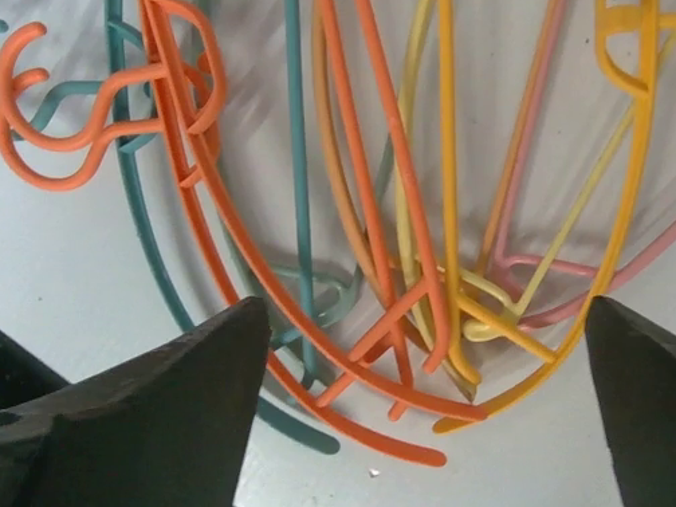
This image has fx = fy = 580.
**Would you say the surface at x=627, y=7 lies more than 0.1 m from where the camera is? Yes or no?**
yes

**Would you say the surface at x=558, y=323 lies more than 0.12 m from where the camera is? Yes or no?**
yes

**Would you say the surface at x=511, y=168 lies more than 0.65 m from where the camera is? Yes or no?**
no

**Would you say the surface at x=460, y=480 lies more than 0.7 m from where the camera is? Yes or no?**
no

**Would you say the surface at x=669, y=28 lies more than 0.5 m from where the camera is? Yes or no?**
no

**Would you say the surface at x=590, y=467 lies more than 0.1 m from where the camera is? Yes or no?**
yes

